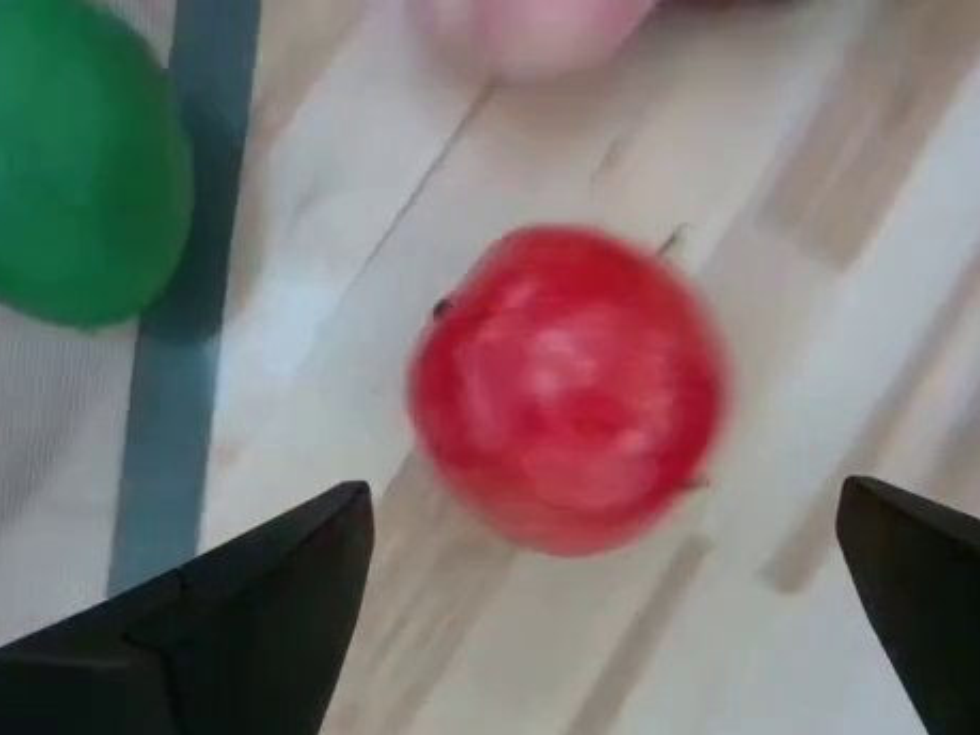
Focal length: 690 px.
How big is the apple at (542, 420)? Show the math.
Physical span ≈ 7.1 cm
Edges: (468, 504), (674, 272)
Apparent span = sqrt((674 - 468)^2 + (504 - 272)^2) = 310 px
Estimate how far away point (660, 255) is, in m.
0.22
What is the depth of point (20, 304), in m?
0.16
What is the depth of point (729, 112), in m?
0.23
